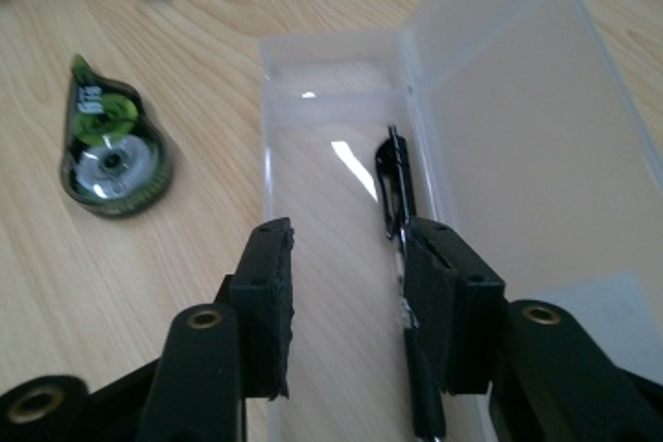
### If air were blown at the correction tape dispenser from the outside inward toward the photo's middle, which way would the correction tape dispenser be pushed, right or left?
right

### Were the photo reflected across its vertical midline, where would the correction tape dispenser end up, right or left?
right

